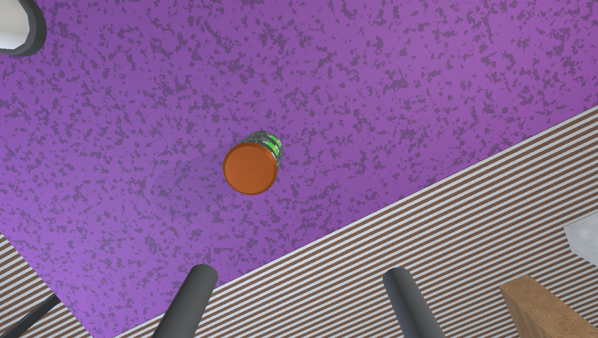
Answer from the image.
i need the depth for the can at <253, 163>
Around 33 centimetres.

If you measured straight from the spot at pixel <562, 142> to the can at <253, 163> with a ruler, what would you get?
Around 159 centimetres.

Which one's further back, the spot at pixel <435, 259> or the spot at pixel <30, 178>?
The spot at pixel <435, 259>.

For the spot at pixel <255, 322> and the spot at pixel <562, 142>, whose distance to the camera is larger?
The spot at pixel <255, 322>.

